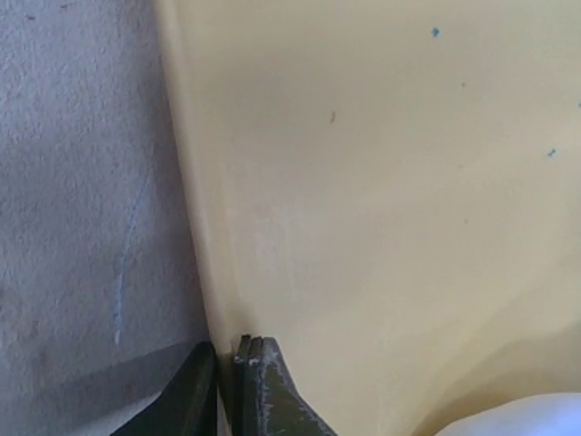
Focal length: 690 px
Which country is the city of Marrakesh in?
Marrakesh is in Morocco.
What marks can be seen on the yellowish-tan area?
It has a few small blue and dark specks scattered over it.
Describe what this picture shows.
A close-up view shows dark gripper fingers at the edge of a smooth, yellowish-tan object next to a grey surface, with part of something white in the bottom right corner.
what is distance of point [312, 315] to the camera
159 millimetres
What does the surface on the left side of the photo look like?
A rough, grey surface
The yellow tray at [546, 87] closer than point [238, 291]?
no
